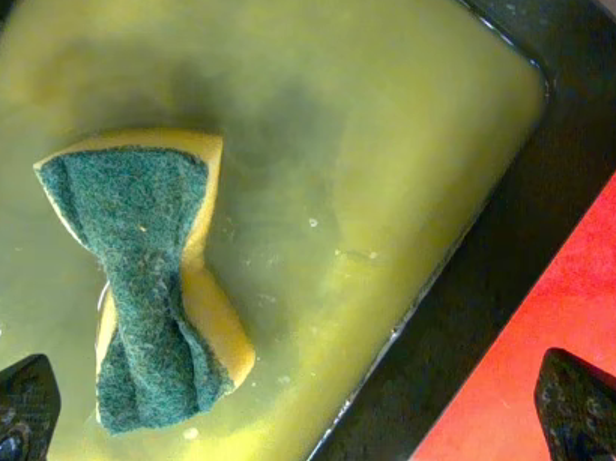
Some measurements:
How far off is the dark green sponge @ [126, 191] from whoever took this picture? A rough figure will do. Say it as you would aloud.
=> Five inches.
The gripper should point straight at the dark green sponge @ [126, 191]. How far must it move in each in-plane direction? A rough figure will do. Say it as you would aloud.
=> Left by two inches; up by one inch.
